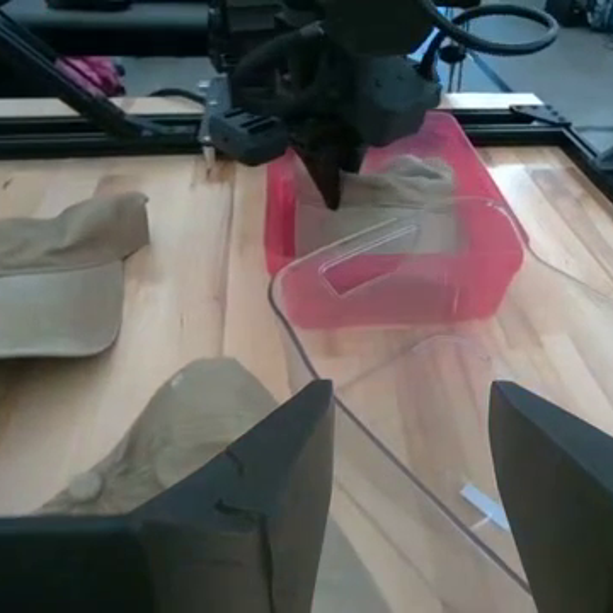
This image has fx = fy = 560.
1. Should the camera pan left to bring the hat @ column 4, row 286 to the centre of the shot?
yes
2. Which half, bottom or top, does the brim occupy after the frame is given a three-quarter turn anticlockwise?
top
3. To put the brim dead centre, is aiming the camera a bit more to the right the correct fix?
no
